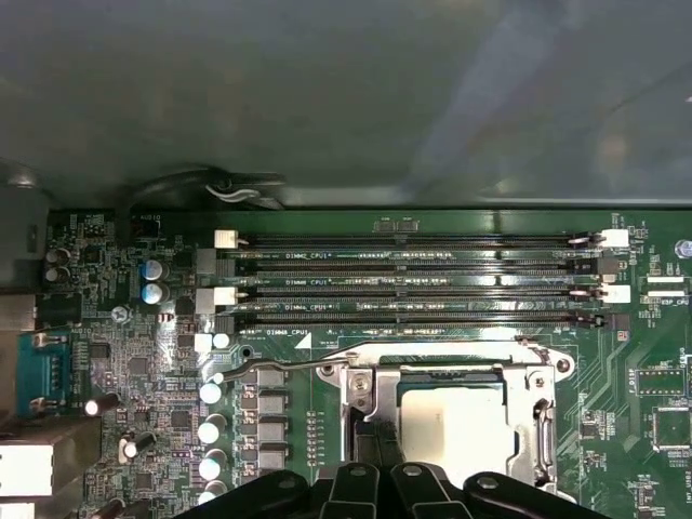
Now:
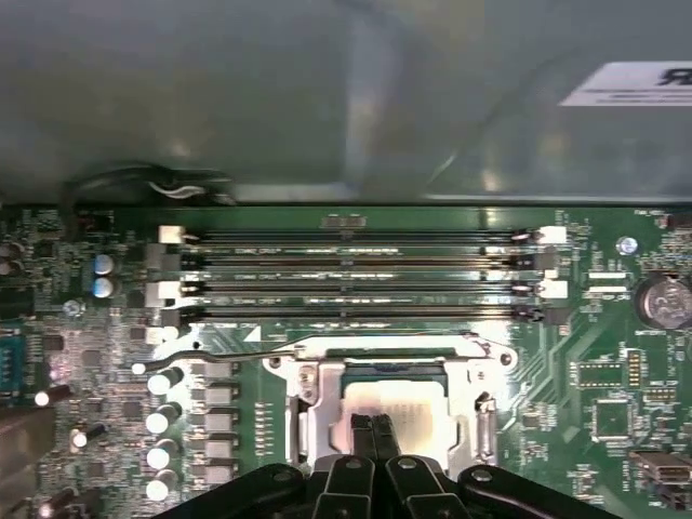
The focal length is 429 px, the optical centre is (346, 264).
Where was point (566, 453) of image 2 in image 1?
[625, 463]
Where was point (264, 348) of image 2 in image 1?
[315, 355]
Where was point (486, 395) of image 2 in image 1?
[544, 402]
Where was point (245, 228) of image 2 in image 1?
[296, 233]
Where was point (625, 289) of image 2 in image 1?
[683, 293]
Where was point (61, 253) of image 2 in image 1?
[107, 259]
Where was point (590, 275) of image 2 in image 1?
[648, 279]
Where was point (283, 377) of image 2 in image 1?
[336, 385]
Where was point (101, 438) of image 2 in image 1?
[149, 448]
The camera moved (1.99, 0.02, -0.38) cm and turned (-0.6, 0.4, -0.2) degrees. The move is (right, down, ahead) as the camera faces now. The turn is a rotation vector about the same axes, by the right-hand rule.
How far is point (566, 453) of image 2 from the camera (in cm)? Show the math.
Match in image 1: (625, 463)
Lens distortion: small
With the camera's turn undone = (625, 463) rotated by (0.6, -0.4, 0.2) degrees = (619, 458)
Parallax in x = 619 - 566 = 53 px
Pixels from centre = 619 - 346 = 273 px
Depth = (focal length × move right - pixels from centre × move ahead) / parallax = (429 × 1.99 - 273 × (-0.38)) / 53 = (853.71 - (-103.74)) / 53 = 957.45 / 53 = 18.1 cm
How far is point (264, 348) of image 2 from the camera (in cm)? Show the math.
Match in image 1: (315, 355)
Lens distortion: small
With the camera's turn undone = (315, 355) rotated by (0.6, -0.4, 0.2) degrees = (312, 350)
Parallax in x = 312 - 264 = 48 px
Pixels from centre = 312 - 346 = -34 px
Depth = (focal length × move right - pixels from centre × move ahead) / parallax = (429 × 1.99 - (-34) × (-0.38)) / 48 = (853.71 - 12.92) / 48 = 840.79 / 48 = 17.5 cm
